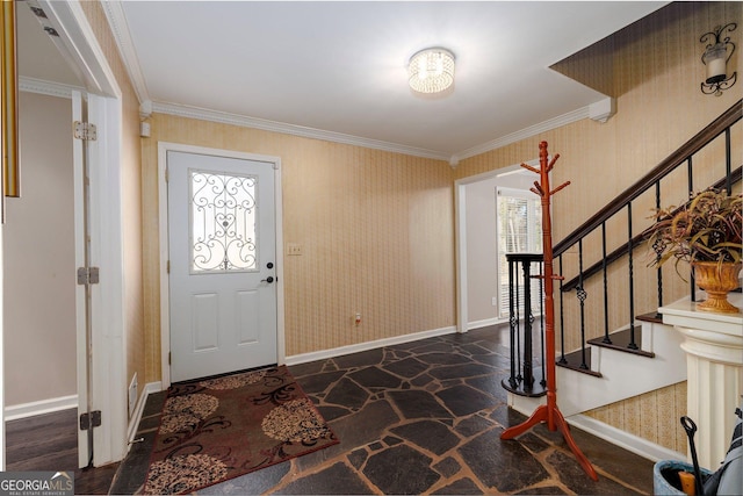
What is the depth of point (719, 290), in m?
1.254
